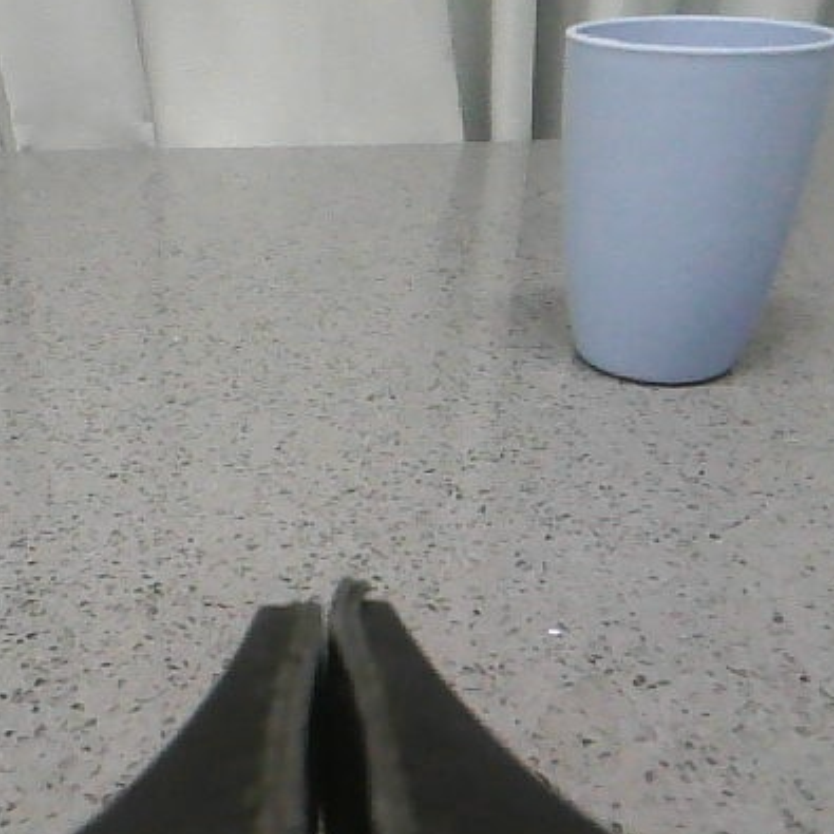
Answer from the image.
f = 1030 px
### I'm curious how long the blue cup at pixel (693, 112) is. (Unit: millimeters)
about 119 mm

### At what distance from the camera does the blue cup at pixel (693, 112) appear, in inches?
about 11.3 in

